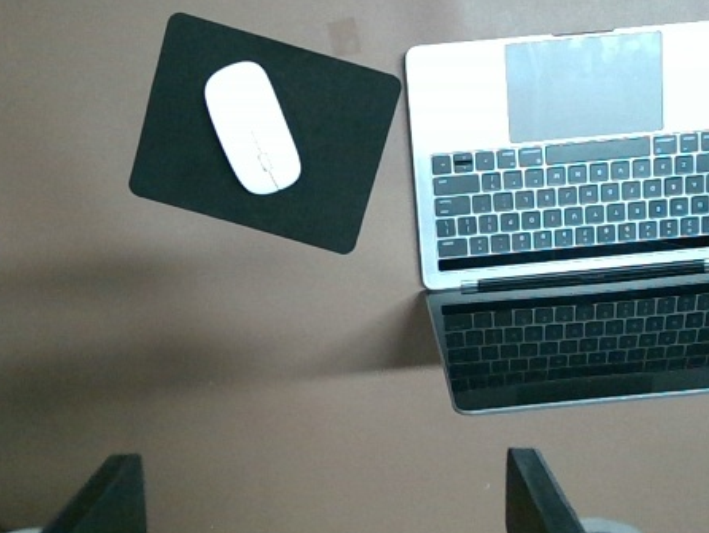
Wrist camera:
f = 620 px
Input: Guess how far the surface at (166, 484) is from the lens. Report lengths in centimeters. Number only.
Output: 60.6
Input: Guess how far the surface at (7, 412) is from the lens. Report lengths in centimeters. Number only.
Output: 59.4
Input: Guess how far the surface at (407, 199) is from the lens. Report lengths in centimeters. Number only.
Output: 54.4
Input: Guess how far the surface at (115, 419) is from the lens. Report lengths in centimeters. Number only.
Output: 59.3
